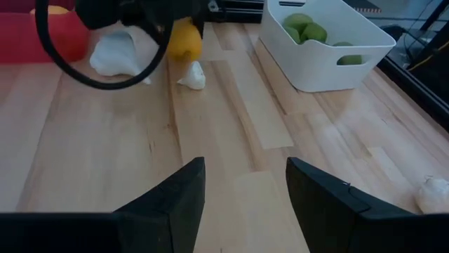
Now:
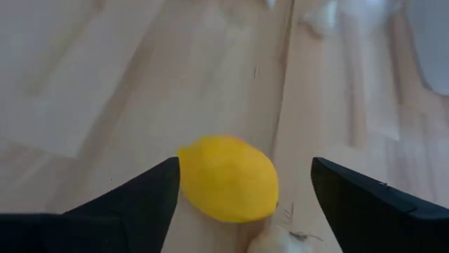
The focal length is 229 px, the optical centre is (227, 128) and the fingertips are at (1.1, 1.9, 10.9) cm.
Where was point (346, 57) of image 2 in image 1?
[227, 95]
